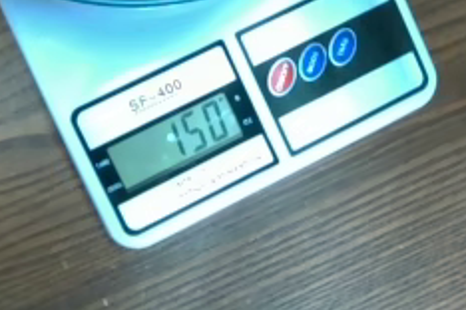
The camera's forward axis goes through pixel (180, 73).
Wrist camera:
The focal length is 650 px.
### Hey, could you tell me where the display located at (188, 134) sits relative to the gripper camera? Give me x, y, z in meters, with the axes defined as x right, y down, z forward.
(0.003, 0.024, 0.260)

